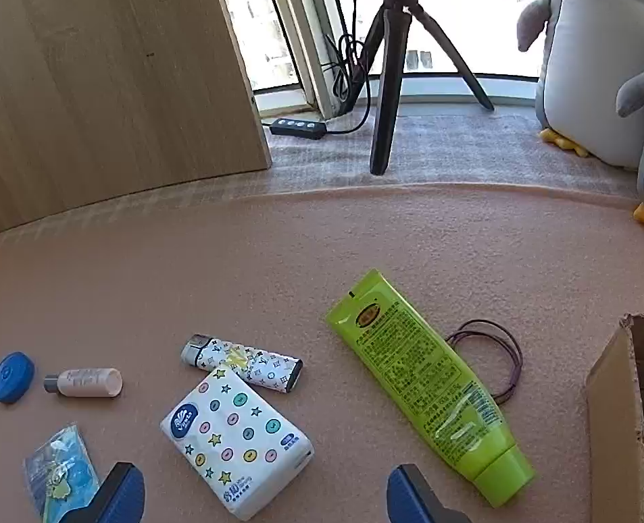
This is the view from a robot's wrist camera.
[INFO] cardboard box visible: Yes
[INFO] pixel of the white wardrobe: Not in view
